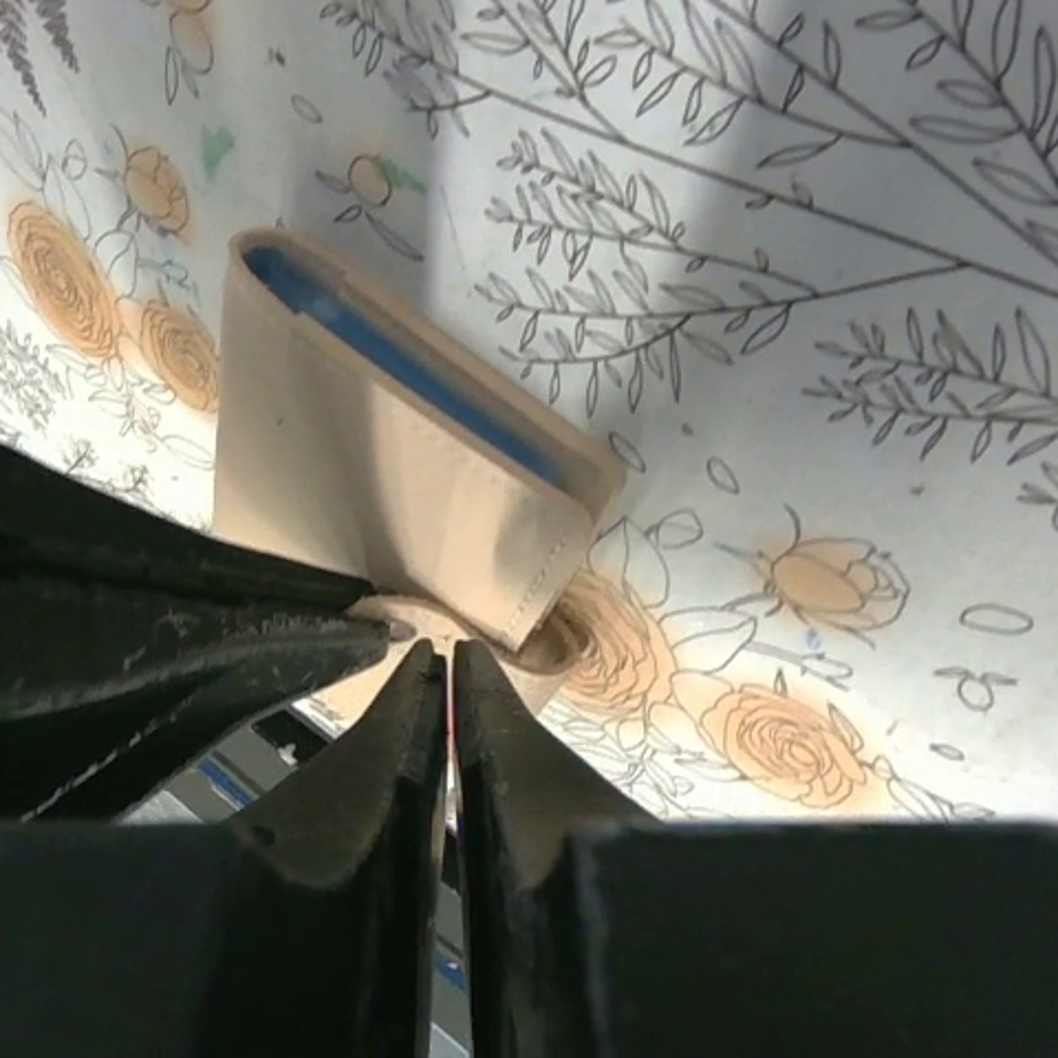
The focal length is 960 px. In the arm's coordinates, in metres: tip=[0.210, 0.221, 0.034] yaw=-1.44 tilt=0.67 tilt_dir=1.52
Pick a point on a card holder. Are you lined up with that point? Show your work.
Card holder: pixel (408, 479)
Where the gripper would land if lowered vertically: (517, 589)
Gap right in the image ≈ -0.021 m
Gap up in the image ≈ 0.014 m
Image right, in the arm's axes = (cos(yaw), sin(yaw)) = (cos(-1.44), sin(-1.44)) = (0.130, -0.991)
Image up, in the arm's axes = (-sin(yaw), cos(yaw)) = (0.991, 0.130)
Move = gap right × image right + gap up × image up = -0.021 × (0.130, -0.991) + 0.014 × (0.991, 0.130) = (0.011, 0.023) m
Target = tip + move = (0.210, 0.221) + (0.011, 0.023) = (0.221, 0.244) m
Distance to move = √(0.011² + 0.023²) = 0.025 m
Lined up (within 0.02 m)? 0.025 ≥ 0.02, so no
